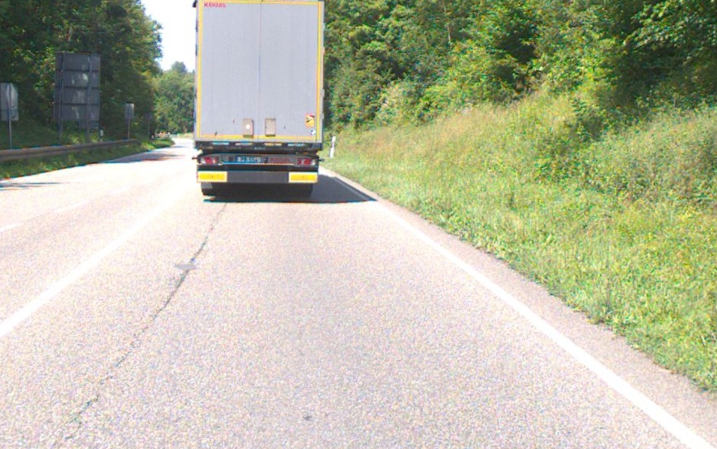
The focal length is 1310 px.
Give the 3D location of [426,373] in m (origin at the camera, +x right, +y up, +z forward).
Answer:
(0.42, -0.87, 8.16)

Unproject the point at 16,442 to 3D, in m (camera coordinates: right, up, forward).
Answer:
(-1.60, -0.97, 6.18)

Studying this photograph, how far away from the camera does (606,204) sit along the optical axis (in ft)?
61.9

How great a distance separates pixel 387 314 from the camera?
34.5 feet

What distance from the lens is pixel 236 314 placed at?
1050 centimetres

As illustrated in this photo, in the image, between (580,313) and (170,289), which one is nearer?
(580,313)

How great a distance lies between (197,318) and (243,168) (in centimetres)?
1562

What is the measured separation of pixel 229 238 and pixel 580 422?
1080cm

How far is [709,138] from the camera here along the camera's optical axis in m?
17.6

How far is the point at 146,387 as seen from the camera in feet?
25.0

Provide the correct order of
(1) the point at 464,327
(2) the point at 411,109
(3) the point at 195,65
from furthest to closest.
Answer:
(2) the point at 411,109
(3) the point at 195,65
(1) the point at 464,327

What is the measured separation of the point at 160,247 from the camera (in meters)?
15.8

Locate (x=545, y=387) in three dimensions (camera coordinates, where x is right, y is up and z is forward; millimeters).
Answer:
(1086, -897, 7726)

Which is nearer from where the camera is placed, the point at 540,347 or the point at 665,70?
the point at 540,347

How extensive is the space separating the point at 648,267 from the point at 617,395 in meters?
5.46

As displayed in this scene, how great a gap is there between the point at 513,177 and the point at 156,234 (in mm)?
10500

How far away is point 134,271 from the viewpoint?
529 inches

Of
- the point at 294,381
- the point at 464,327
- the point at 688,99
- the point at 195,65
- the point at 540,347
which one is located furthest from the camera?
the point at 195,65

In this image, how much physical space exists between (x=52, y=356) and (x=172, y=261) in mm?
5743

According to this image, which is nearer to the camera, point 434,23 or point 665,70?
point 665,70

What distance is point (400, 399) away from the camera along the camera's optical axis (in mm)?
7366

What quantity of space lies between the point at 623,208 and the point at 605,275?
6.55 meters

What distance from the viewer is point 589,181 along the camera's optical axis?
70.7 ft
